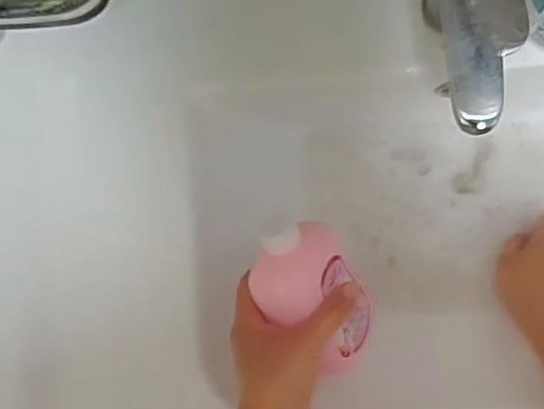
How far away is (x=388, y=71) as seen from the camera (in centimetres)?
57.6

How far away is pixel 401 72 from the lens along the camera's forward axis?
0.57 meters

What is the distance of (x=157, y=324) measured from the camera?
632 mm

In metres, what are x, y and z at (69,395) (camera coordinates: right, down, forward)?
(-0.180, 0.178, 0.571)

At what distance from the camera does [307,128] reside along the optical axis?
0.60m

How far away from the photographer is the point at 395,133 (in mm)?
593

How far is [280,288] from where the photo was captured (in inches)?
17.58

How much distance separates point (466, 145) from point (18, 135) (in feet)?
1.38

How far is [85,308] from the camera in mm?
588

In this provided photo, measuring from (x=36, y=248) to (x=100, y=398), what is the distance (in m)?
0.15

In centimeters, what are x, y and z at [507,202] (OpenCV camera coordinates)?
(25.0, -0.3, 58.2)

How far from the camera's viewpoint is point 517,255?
51.2cm

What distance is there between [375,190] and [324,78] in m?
0.12

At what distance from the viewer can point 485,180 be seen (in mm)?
590

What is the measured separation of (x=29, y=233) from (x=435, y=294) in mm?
377

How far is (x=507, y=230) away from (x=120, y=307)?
0.40 m

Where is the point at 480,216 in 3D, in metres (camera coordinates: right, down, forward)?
(0.221, 0.012, 0.584)
